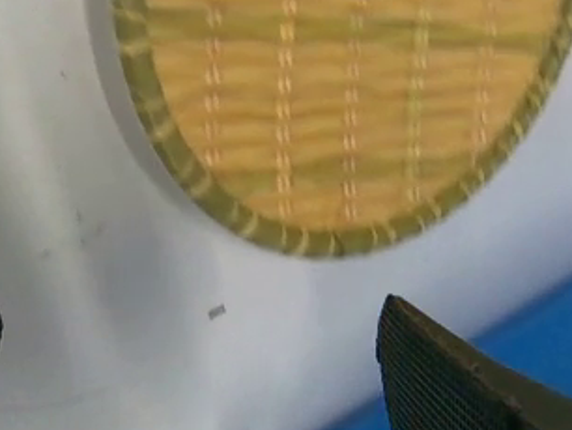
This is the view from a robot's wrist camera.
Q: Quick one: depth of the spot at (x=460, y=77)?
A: ~25.8 centimeters.
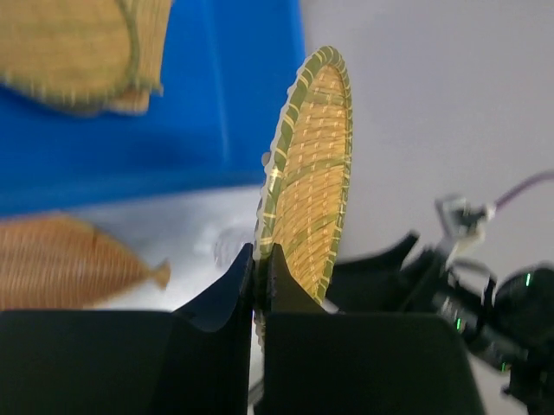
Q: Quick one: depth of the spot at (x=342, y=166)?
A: ~24.9 centimeters.
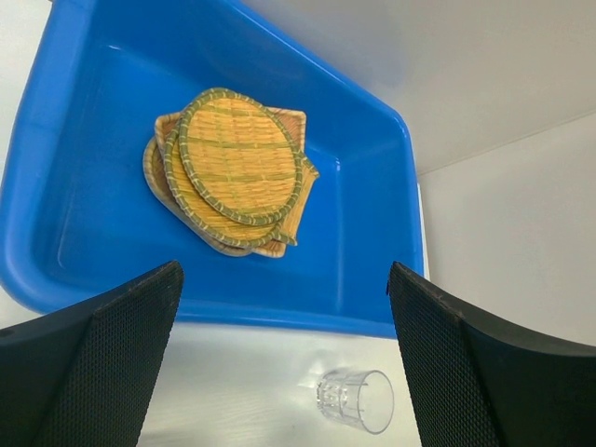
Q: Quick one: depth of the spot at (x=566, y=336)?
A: ~66.0 centimeters.
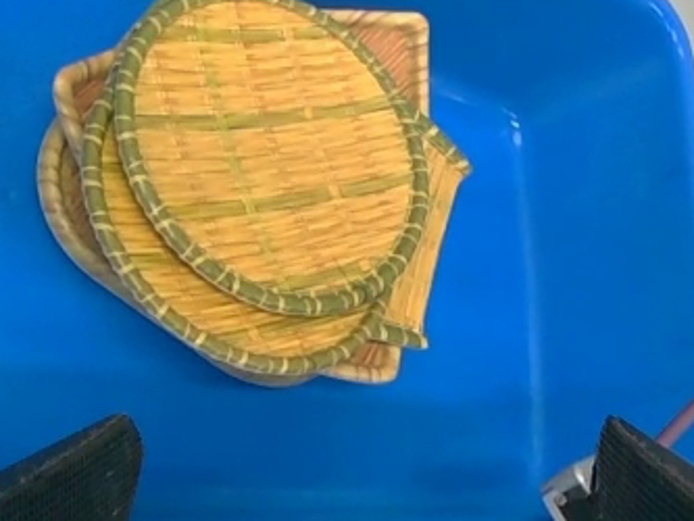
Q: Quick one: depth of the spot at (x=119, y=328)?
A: ~43.6 centimeters.
